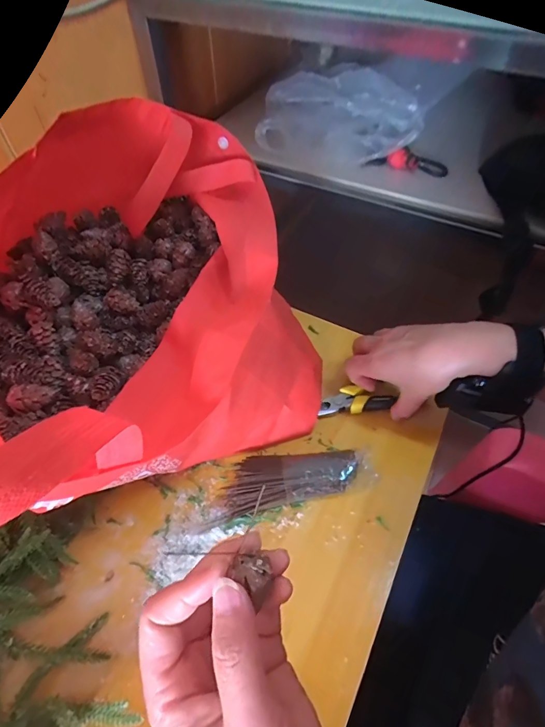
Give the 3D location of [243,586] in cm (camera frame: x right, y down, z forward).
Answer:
(-1.2, 9.6, 17.4)

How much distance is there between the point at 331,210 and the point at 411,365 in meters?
0.39

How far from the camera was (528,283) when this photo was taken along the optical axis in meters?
0.58

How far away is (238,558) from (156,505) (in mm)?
213

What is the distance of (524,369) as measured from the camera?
322 mm

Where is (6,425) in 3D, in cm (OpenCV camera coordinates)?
(-19.9, 4.7, 30.1)

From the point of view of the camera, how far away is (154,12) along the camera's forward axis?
55.5 cm

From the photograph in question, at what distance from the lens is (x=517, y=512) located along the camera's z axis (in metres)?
0.43

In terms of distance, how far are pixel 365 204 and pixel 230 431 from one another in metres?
0.43

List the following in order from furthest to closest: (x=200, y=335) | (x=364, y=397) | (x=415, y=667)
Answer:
(x=364, y=397) > (x=415, y=667) > (x=200, y=335)

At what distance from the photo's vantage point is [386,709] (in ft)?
1.06

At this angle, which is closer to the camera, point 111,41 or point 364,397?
point 364,397

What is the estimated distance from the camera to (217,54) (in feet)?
2.43

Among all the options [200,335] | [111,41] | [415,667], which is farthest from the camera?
[111,41]

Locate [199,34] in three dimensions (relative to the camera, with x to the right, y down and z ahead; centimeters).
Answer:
(-12.7, -57.2, 69.9)

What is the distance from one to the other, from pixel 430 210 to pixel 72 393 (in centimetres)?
52.2

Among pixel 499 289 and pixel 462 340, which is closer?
pixel 462 340

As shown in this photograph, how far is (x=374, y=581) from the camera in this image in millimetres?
336

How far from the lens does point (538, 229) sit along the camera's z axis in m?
0.54

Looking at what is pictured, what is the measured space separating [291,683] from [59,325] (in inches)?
13.55

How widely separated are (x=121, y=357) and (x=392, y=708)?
0.38 metres

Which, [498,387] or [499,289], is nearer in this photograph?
[498,387]

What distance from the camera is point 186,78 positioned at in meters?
0.71
